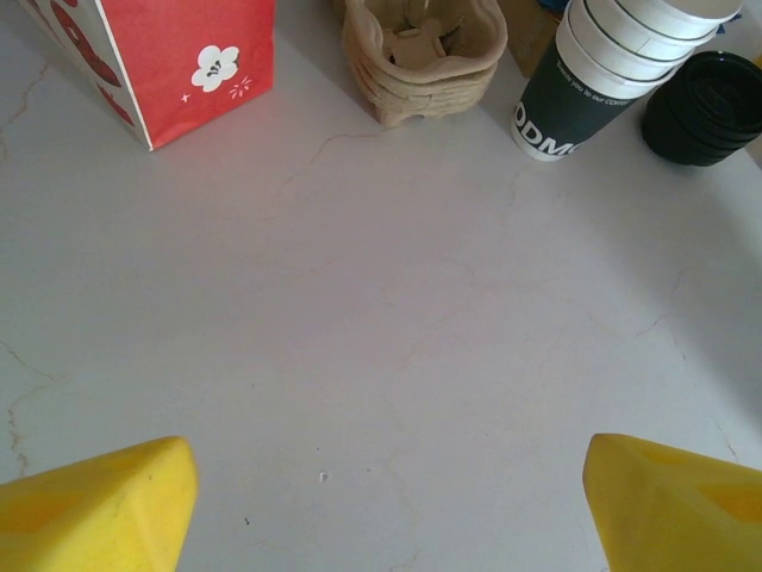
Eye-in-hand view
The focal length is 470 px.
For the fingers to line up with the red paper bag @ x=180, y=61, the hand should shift 12 cm to the left.
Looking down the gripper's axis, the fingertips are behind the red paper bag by 24 cm.
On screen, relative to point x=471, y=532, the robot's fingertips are higher.
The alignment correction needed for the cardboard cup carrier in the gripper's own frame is 3 cm to the right and 8 cm up.
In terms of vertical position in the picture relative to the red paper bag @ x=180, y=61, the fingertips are further down.
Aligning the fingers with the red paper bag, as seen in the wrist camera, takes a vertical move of 7 cm up.
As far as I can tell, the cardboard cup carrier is 36 cm from the camera.
